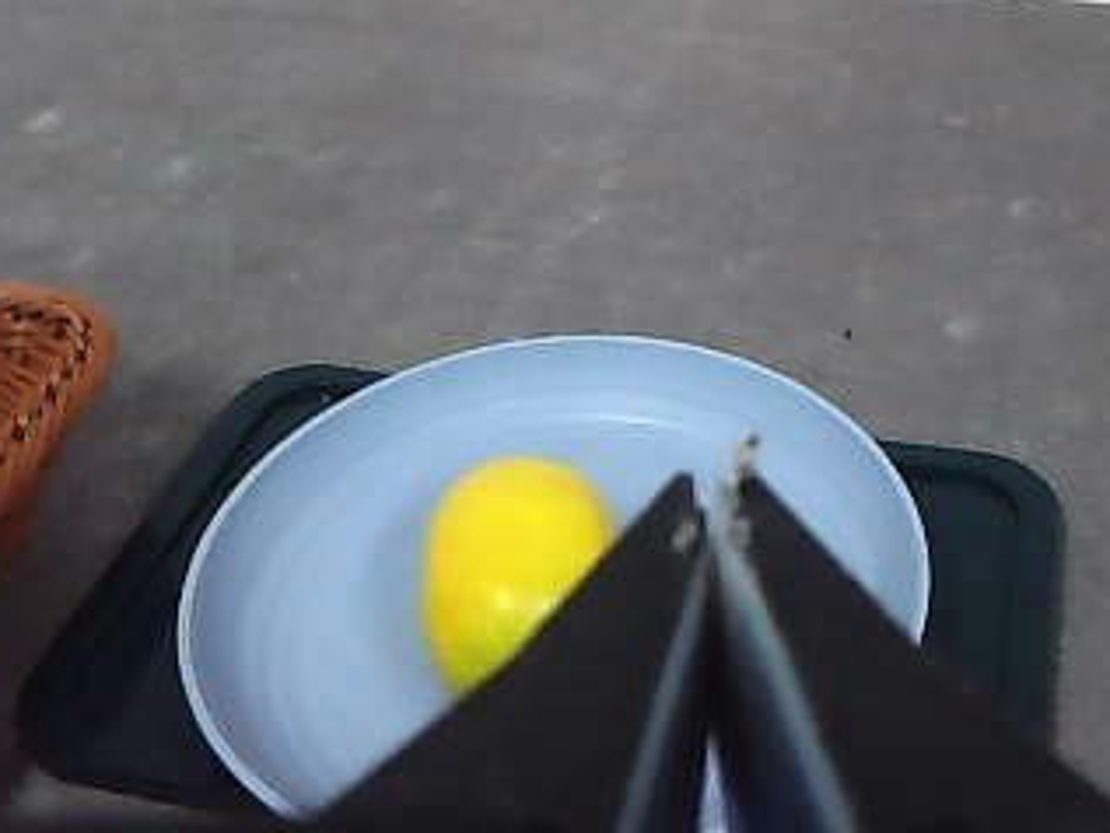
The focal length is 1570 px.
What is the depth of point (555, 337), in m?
0.564
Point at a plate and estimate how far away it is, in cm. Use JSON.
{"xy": [313, 680], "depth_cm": 42.1}
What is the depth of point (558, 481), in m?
0.412
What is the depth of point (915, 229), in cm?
61.8
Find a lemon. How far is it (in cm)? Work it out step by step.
Location: (516, 533)
Endpoints: (425, 633), (573, 469)
Span in the image = sqrt((573 - 425)**2 + (633 - 469)**2) = 221 px
Physical span ~ 5.5 cm
Depth = focal length * physical span / span in the image = 1570 * 5.5 / 221 = 39.1 cm
